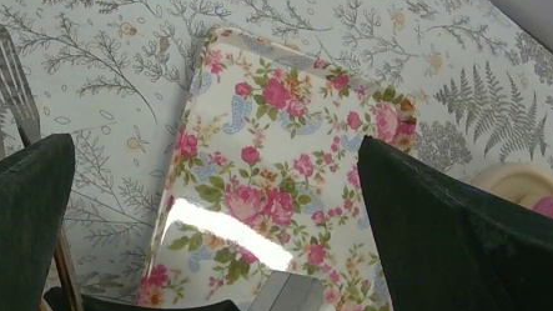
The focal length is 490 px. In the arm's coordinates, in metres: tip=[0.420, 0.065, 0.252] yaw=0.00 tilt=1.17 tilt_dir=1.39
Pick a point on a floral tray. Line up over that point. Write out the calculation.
Floral tray: pixel (262, 196)
Going straight down, the gripper lands at: (100, 187)
Offset right in the picture ~ 0.128 m
Offset up in the picture ~ -0.004 m
Picture right, in the arm's axes = (cos(yaw), sin(yaw)) = (cos(0.00), sin(0.00)) = (1.000, 0.000)
Picture up, in the arm's axes = (-sin(yaw), cos(yaw)) = (0.000, 1.000)
Move = offset right * picture right + offset up * picture up = 0.128 * (1.000, 0.000) + (-0.004) * (0.000, 1.000) = (0.128, -0.004) m
New position = tip + move = (0.420, 0.065) + (0.128, -0.004) = (0.548, 0.061) m
Length of the move = sqrt(0.128**2 + (-0.004)**2) = 0.128 m
Lined up before moving (within 0.02 m)? 0.128 >= 0.02, so no
